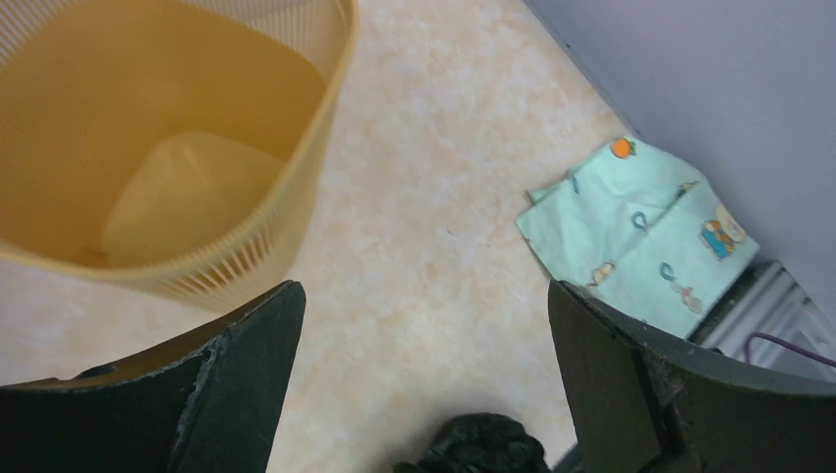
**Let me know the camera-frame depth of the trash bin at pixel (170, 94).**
The depth is 44.2 cm.

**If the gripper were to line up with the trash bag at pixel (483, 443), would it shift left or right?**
Should be right.

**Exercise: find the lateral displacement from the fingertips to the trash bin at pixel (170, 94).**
About 26.8 cm to the left, I think.

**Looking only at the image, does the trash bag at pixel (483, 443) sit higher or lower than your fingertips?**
In the image, the trash bag at pixel (483, 443) appears lower than the fingertips.

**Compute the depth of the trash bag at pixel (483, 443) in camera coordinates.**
About 45.0 cm.

